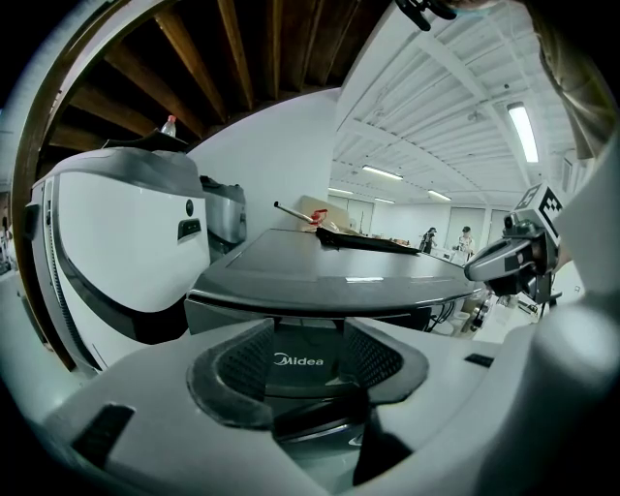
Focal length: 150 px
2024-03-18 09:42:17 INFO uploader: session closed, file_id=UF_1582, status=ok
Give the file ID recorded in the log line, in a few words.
UF_1582
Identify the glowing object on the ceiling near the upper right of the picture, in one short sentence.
It is a long fluorescent-style ceiling light.
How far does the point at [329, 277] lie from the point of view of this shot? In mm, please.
174
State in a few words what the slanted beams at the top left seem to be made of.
Brown wood
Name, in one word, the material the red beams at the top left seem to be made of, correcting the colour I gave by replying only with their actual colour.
Brown
